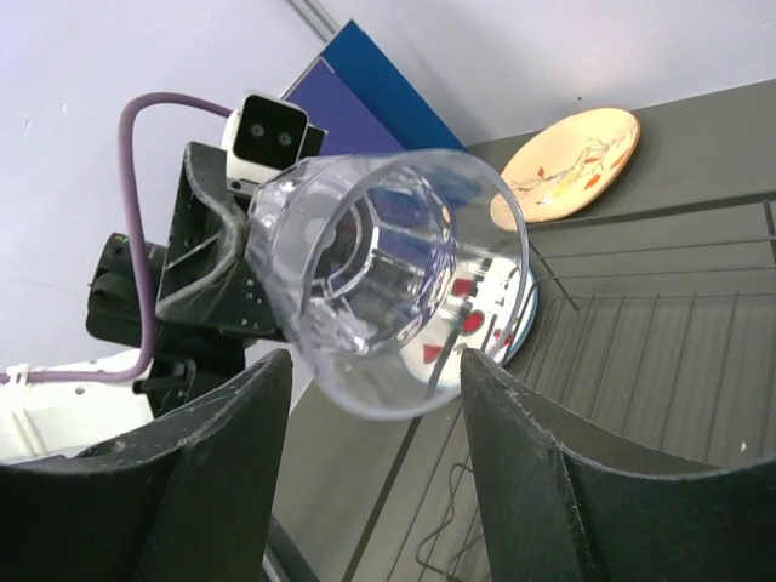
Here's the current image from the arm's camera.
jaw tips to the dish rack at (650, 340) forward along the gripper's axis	16.1 cm.
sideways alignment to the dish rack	24.1 cm right.
